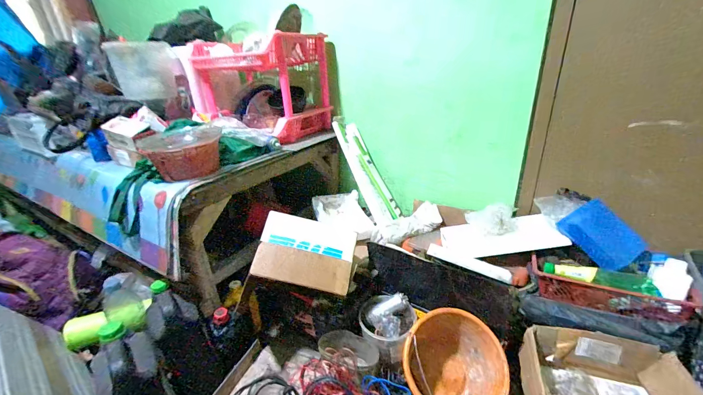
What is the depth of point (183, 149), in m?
0.80
